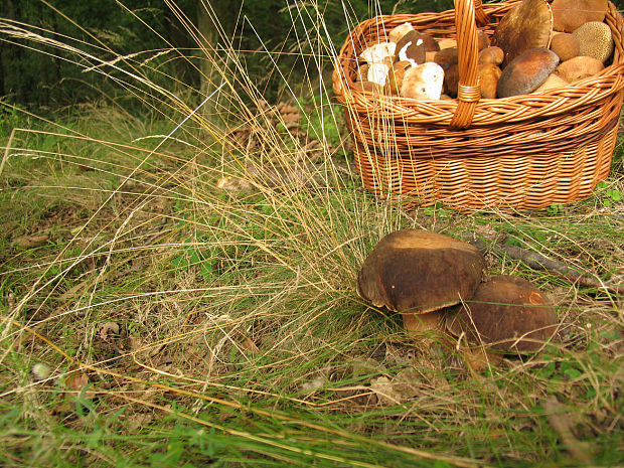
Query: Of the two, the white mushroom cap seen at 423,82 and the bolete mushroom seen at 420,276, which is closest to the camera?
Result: The nearer one is the bolete mushroom.
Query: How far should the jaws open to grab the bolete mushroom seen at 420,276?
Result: It's about 11.9cm across.
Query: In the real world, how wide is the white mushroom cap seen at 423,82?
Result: I'd estimate 6.2cm.
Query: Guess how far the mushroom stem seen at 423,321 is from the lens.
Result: Its depth is about 58.1cm.
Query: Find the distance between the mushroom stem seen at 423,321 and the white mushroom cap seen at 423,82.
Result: roughly 35.9cm
